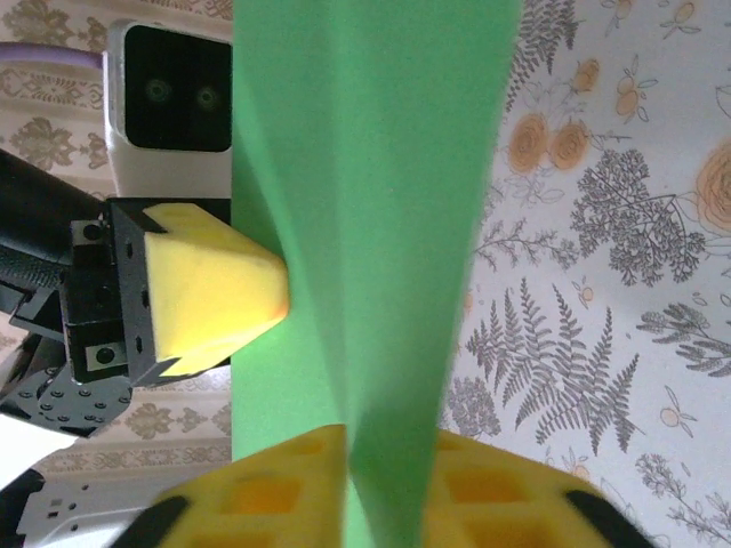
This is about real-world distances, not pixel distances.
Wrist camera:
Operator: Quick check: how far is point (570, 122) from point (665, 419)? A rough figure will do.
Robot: roughly 17 cm
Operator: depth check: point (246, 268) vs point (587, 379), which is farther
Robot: point (587, 379)
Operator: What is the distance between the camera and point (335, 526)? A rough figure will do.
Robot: roughly 6 cm
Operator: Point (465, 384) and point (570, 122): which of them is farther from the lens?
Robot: point (465, 384)
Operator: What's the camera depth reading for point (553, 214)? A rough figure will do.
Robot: roughly 28 cm
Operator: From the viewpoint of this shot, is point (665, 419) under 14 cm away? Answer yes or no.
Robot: no
